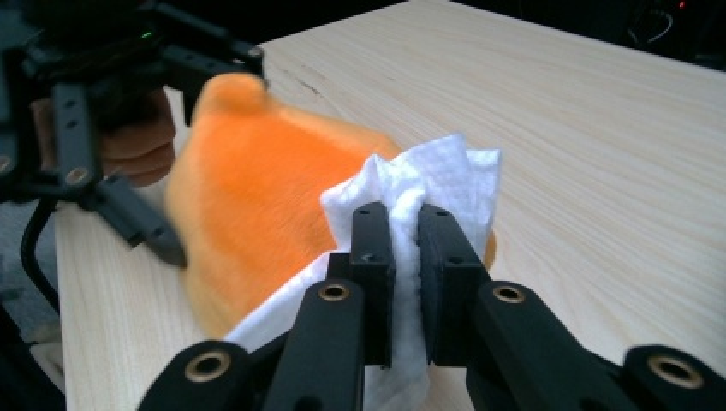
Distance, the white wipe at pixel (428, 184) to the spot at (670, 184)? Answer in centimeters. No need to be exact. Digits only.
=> 25
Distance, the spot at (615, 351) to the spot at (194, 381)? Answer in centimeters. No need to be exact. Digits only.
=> 20
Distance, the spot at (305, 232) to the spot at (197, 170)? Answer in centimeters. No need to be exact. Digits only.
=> 5
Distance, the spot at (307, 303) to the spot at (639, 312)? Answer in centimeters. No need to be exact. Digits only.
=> 21
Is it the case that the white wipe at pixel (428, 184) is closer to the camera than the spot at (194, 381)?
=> No.
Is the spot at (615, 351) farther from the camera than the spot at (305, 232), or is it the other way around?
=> spot at (615, 351)
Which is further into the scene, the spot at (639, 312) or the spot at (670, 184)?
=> spot at (670, 184)
